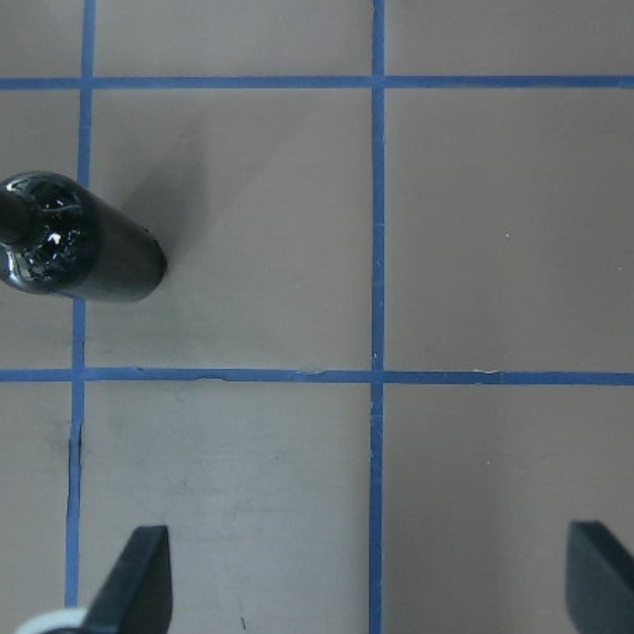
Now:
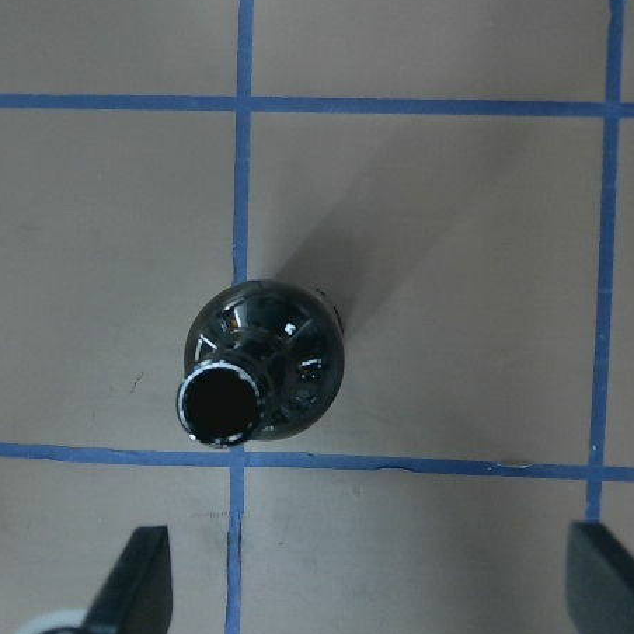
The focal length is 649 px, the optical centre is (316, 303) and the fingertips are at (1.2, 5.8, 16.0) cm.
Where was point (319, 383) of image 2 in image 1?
[78, 244]
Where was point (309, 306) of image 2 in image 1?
[83, 198]
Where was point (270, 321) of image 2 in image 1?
[41, 197]
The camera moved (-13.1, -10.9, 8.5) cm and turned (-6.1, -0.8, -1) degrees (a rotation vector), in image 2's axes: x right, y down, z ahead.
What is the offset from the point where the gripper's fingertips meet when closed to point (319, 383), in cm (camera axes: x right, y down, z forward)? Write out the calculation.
Match in image 1: (78, 244)
Lens distortion: small
Without the rotation = (78, 244) rotated by (6.1, 0.8, 1) degrees = (86, 170)
Parallax in x = 86 − 319 = -233 px
Pixels from centre = 86 − 316 = -230 px
Depth = (focal length × move right − pixels from centre × move ahead) / parallax = (649 × (-13.1) − (-230) × 8.5) / (-233) = (-8501.9 − (-1955)) / (-233) = -6546.9 / (-233) = 28.1 cm
Right of the camera = (x − centre x) × depth / focal length = (319 − 316) × 28.1 / 649 = 0.1 cm
Down from the camera = (y − centre y) × depth / focal length = (383 − 303) × 28.1 / 649 = 3.5 cm
Offset = (right, down, depth) − fingertips = (0.1, 3.5, 28.1) − (1.2, 5.8, 16.0) = (-1.1, -2.3, 12.1) cm
If I closed now, would that point be between the fingertips? no
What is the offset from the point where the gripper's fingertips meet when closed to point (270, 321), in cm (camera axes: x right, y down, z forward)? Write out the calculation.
Match in image 1: (41, 197)
Lens distortion: small
Without the rotation = (41, 197) rotated by (6.1, 0.8, 1) degrees = (48, 121)
Parallax in x = 48 − 270 = -222 px
Pixels from centre = 48 − 316 = -268 px
Depth = (focal length × move right − pixels from centre × move ahead) / parallax = (649 × (-13.1) − (-268) × 8.5) / (-222) = (-8501.9 − (-2278)) / (-222) = -6223.9 / (-222) = 28.0 cm
Right of the camera = (x − centre x) × depth / focal length = (270 − 316) × 28.0 / 649 = -2.0 cm
Down from the camera = (y − centre y) × depth / focal length = (321 − 303) × 28.0 / 649 = 0.8 cm
Offset = (right, down, depth) − fingertips = (-2.0, 0.8, 28.0) − (1.2, 5.8, 16.0) = (-3.2, -5.0, 12.0) cm
If I closed now, would that point be between the fingertips? no
